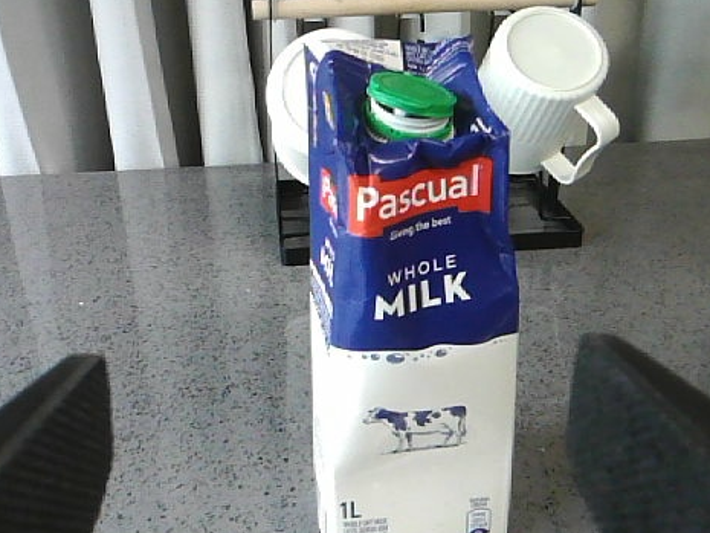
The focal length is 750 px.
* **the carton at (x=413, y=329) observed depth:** 25.8 centimetres
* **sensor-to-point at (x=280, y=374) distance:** 43.0 centimetres
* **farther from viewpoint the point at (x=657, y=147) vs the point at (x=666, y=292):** The point at (x=657, y=147)
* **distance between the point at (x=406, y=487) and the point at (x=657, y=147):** 55.3 centimetres
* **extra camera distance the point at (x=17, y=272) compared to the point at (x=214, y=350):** 8.9 centimetres
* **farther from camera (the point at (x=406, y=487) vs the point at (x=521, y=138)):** The point at (x=521, y=138)
